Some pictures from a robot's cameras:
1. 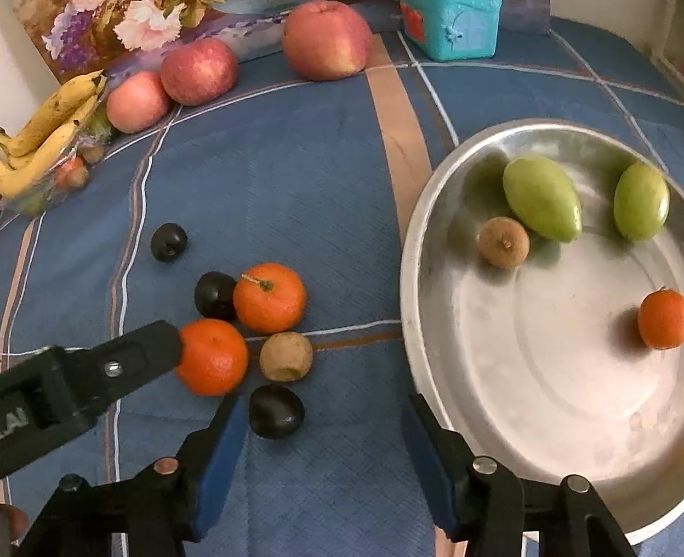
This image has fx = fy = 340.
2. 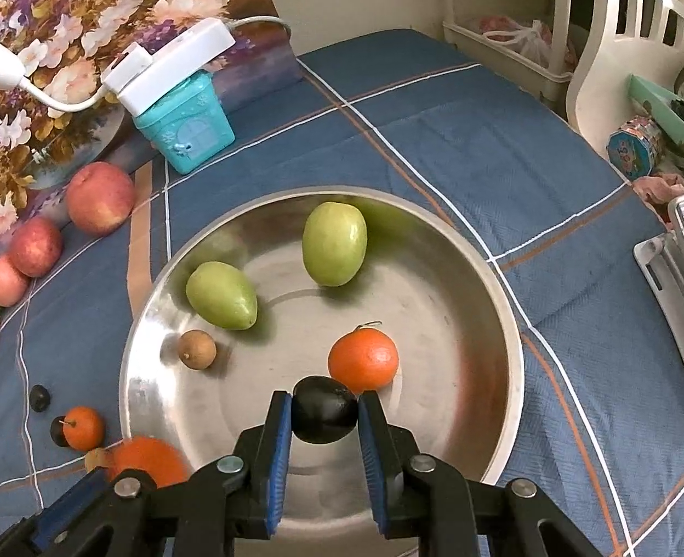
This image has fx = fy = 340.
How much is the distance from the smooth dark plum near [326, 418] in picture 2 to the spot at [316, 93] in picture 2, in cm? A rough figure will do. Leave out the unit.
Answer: 33
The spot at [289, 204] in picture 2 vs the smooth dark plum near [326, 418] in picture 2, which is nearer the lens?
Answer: smooth dark plum near [326, 418] in picture 2
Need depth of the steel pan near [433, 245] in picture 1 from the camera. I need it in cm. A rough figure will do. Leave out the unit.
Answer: 15
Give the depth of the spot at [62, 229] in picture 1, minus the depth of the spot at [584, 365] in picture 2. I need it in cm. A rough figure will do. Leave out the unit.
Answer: 10
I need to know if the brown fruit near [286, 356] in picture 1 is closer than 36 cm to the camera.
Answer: yes
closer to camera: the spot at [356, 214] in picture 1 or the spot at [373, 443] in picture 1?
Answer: spot at [373, 443] in picture 1
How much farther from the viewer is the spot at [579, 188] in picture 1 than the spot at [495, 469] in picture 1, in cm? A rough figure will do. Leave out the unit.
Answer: 10
